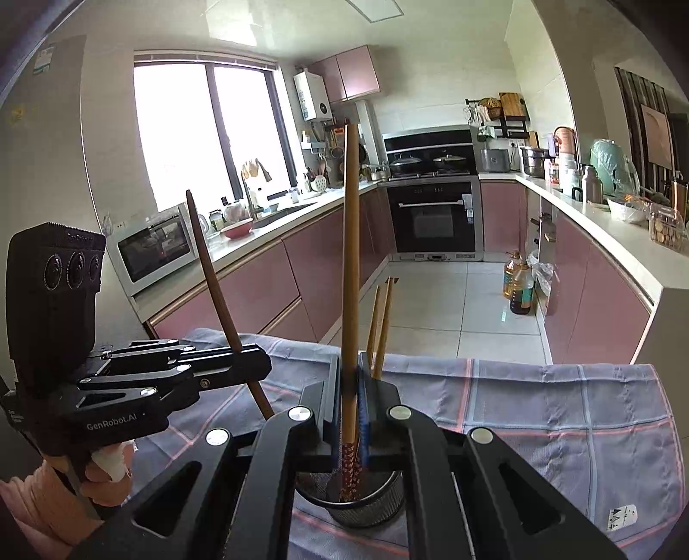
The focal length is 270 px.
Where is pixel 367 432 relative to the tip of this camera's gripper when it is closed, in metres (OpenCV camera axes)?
(0.005, 0.005, -0.055)

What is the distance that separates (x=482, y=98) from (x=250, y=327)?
9.147 ft

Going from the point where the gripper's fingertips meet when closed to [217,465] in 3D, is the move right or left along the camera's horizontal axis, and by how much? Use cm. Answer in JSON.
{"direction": "left", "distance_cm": 3.5}

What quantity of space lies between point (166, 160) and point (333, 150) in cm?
175.6

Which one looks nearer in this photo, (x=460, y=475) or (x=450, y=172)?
(x=460, y=475)

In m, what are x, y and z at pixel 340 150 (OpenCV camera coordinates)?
(-0.060, -1.545, 2.486)

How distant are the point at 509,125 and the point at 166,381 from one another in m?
2.909

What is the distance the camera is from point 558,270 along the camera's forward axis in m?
0.923

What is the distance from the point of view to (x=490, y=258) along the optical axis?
2116mm

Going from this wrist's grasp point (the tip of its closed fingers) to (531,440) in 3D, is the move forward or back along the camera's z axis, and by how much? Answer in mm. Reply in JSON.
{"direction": "forward", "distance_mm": 72}

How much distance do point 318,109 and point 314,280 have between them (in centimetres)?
180.9

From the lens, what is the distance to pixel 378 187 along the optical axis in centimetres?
223.3

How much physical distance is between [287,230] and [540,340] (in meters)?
1.513

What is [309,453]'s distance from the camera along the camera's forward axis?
66mm

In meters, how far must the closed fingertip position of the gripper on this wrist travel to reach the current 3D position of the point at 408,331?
1.526

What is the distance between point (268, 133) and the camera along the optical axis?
1.956 meters

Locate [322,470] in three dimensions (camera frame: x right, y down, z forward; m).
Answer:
(-0.007, 0.051, 0.066)

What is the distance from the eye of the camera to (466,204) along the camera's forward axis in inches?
77.53

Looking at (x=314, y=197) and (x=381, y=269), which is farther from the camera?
(x=381, y=269)

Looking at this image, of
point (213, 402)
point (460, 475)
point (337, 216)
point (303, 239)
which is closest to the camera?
point (460, 475)

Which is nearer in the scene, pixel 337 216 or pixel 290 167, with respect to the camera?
pixel 337 216

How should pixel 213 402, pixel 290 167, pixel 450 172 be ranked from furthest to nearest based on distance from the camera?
pixel 290 167 > pixel 450 172 > pixel 213 402

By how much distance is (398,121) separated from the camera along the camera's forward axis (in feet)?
7.467

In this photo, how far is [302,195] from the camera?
2165mm

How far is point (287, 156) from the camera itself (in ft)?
7.131

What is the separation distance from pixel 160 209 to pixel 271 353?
134.1 centimetres

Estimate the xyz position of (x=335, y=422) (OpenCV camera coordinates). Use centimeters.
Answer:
(-0.4, 4.0, 7.8)
